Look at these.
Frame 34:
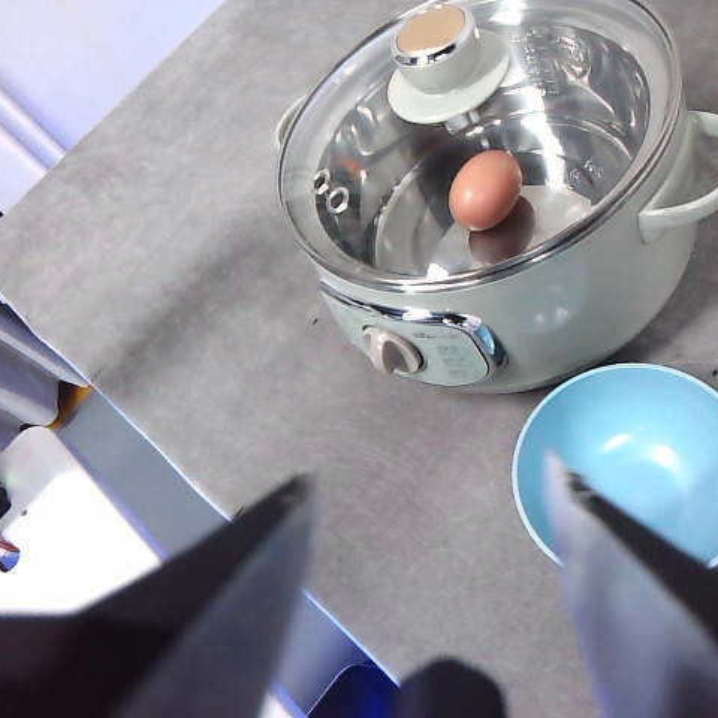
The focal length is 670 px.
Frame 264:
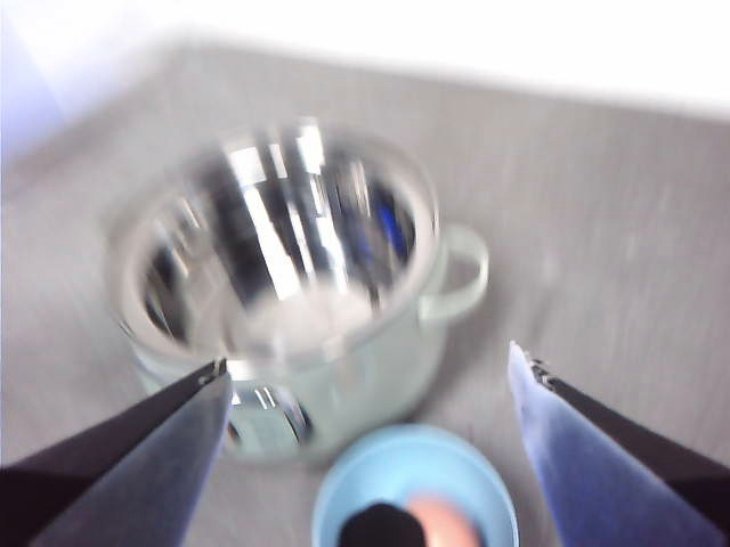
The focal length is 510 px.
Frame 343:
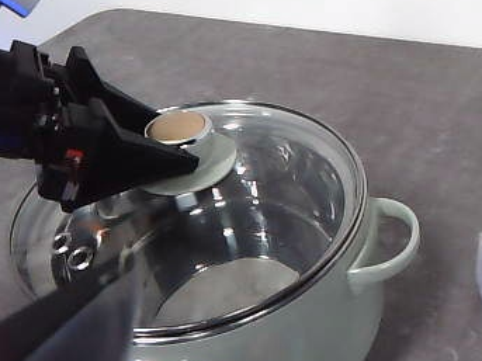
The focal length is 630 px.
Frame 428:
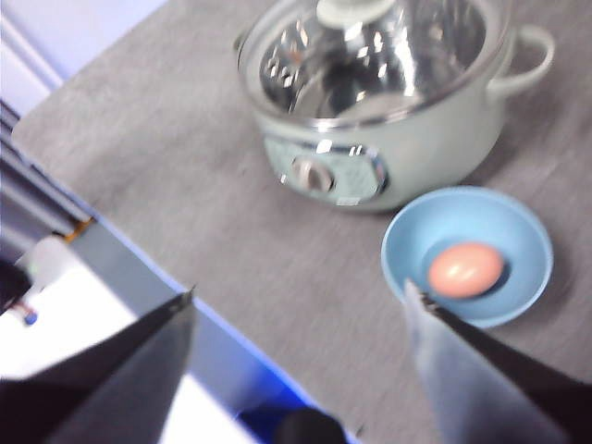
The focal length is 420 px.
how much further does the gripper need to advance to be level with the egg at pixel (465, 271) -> 17.8 cm
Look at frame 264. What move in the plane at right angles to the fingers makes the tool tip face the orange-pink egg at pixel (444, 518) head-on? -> right by 4.4 cm; down by 19.0 cm
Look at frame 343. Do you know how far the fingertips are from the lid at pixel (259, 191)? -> 37.7 cm
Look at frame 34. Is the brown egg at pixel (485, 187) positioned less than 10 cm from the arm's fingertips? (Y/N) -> N
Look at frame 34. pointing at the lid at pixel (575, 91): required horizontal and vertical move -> right by 8.7 cm; up by 7.4 cm
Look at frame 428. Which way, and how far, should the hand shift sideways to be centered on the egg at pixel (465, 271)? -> right by 12.9 cm
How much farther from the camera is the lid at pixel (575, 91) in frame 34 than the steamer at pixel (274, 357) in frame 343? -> 6.2 cm
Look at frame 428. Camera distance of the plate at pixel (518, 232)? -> 33.8 cm
